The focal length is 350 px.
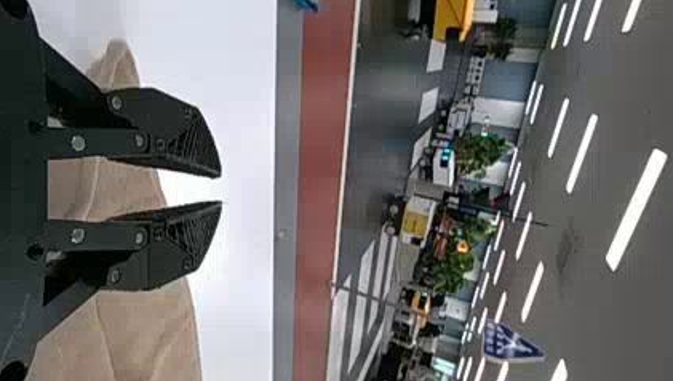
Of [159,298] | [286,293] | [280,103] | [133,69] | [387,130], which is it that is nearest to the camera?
[133,69]

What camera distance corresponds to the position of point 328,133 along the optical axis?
2857mm

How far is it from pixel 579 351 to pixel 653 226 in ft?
5.72

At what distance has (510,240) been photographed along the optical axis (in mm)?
10020

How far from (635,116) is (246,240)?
497.9 cm

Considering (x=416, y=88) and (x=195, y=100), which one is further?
(x=416, y=88)

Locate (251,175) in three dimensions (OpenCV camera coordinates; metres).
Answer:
(-0.132, -0.024, 0.539)

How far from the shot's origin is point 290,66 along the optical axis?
209.0 centimetres

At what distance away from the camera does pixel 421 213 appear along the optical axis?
17.636 ft

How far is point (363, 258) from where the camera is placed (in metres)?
4.86

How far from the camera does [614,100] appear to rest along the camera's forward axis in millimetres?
4694

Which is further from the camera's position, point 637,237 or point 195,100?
point 637,237

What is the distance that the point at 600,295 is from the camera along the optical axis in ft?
12.25

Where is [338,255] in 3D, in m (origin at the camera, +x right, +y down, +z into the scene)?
(0.018, 0.712, 3.817)

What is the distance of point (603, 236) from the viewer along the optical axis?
401.0 cm

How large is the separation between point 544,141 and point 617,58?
13.517 feet

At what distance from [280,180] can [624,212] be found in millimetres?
3732

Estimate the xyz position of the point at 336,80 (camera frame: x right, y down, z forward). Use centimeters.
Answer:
(0.0, -88.3, 278.6)

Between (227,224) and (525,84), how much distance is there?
50.583ft

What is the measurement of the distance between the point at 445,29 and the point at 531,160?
7.17m

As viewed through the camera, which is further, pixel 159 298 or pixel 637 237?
pixel 637 237

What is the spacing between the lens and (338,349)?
15.089ft

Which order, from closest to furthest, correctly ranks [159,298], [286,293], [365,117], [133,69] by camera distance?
[133,69] → [159,298] → [286,293] → [365,117]
